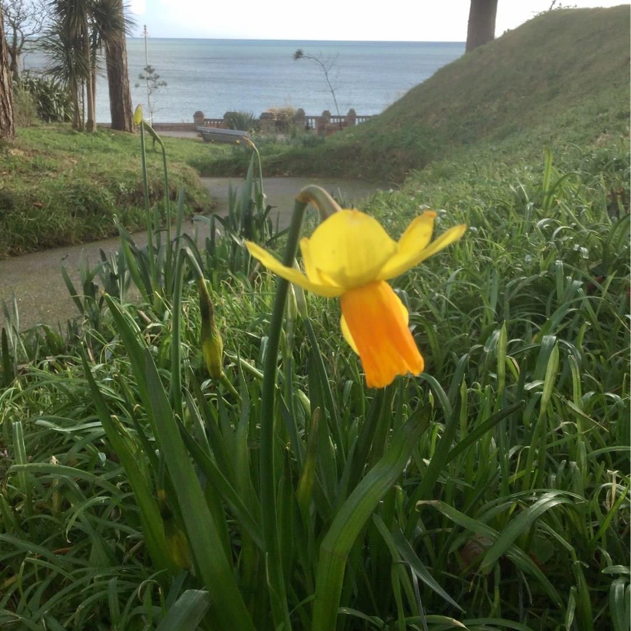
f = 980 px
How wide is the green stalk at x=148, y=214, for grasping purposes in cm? 0.5 cm.
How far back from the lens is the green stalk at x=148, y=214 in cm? 118.1 cm.
